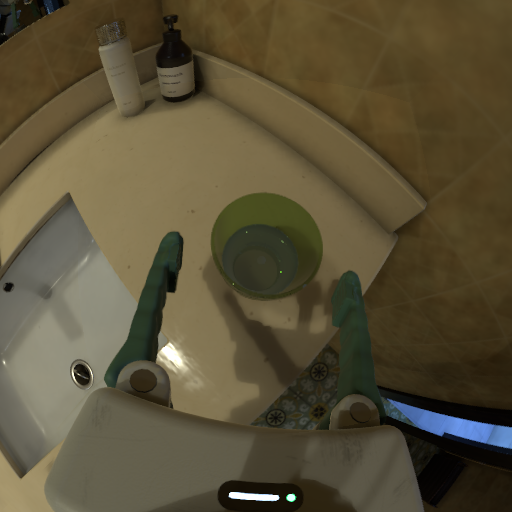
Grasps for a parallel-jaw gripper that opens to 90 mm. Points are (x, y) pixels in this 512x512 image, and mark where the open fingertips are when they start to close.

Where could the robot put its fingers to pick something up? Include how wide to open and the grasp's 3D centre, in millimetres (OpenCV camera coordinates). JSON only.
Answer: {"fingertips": [[209, 281], [315, 279]], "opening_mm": 90, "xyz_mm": [7, 20, 187]}

